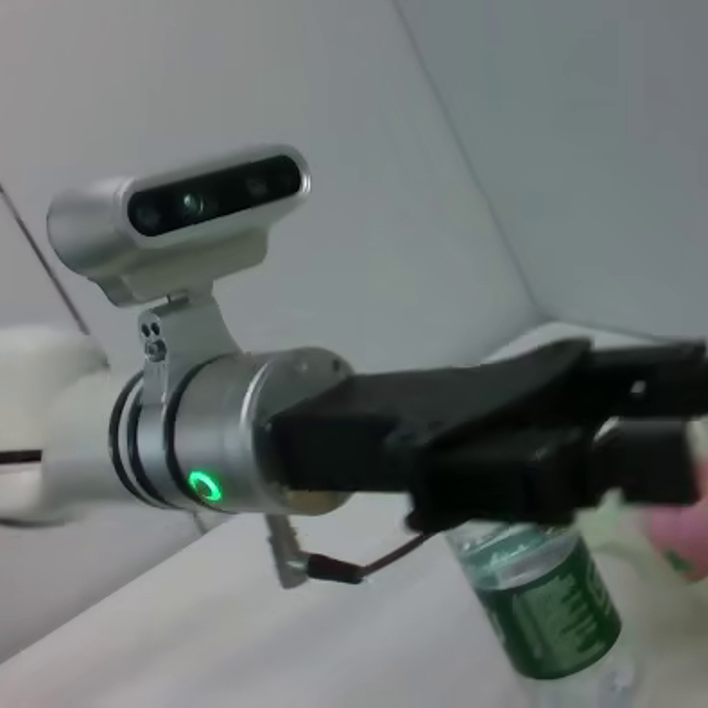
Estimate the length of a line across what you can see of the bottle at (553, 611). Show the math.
Real size: about 5.7 cm
Opposite edges: (499, 639), (605, 586)
Size in pixels = sqrt((605 - 499)^2 + (639 - 586)^2) = 119 px
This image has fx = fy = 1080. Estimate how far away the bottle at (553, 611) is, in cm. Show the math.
Distance = focal length * real size / size in pixels = 1080 * 5.7 / 119 = 51.7 cm
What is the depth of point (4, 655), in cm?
89.8
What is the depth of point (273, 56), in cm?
94.8
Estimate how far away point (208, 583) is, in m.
0.852
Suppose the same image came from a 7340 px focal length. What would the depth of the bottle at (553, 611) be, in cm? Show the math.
Distance = focal length * real size / size in pixels = 7340 * 5.7 / 119 = 351.6 cm
